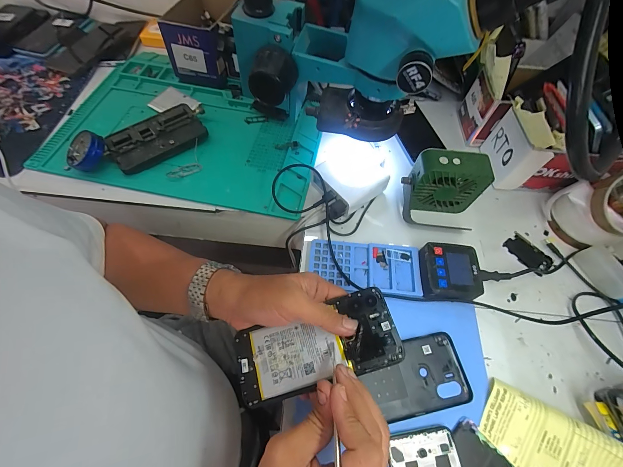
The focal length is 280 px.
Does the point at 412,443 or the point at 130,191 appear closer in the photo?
the point at 412,443

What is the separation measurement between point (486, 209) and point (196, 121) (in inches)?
19.90

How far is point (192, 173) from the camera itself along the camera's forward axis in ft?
1.496

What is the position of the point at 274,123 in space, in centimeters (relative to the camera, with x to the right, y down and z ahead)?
(-6.7, -20.1, 51.5)

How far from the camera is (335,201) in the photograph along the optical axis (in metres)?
0.411

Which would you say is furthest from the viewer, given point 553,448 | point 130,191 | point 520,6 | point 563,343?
point 130,191

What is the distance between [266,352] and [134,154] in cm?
38.3

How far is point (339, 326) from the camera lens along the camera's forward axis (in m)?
0.256

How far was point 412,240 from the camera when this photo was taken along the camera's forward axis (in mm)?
425

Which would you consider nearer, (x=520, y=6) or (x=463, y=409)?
(x=520, y=6)

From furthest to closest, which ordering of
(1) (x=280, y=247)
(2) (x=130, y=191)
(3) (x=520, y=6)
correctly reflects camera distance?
1. (1) (x=280, y=247)
2. (2) (x=130, y=191)
3. (3) (x=520, y=6)

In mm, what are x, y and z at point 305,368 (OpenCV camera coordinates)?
(-6, 130, 270)

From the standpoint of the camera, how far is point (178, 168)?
457 mm

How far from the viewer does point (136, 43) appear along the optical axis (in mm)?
624

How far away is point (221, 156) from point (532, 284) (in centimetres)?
51.3

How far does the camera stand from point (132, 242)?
343 millimetres

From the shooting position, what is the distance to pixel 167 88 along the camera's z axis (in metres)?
0.530

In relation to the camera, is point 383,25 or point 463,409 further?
point 463,409

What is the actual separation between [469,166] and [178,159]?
1.443ft

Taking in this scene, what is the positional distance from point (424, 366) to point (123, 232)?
1.338 feet

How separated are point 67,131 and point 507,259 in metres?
0.748

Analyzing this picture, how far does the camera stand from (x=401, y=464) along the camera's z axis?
0.279 metres

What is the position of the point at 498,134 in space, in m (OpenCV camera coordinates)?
(0.309, -0.164, 0.463)
